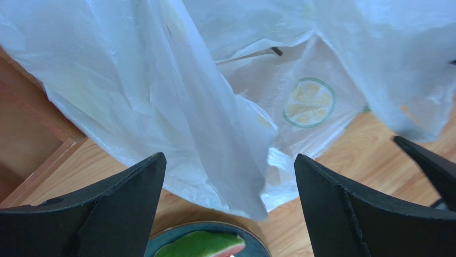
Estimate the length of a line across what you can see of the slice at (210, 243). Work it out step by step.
Actual size ≈ 8.9 cm
Endpoints: (169, 243), (245, 243)
Size in pixels = 245 - 169 = 76 px
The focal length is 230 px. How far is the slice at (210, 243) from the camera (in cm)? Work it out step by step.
Distance from the camera = focal length × actual size / size in pixels = 230 × 8.9 / 76 = 26.9 cm
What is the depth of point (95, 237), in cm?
7.3
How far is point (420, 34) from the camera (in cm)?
18.7
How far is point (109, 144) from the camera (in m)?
0.230
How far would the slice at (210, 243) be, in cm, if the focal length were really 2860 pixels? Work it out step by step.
Distance from the camera = focal length × actual size / size in pixels = 2860 × 8.9 / 76 = 334.9 cm
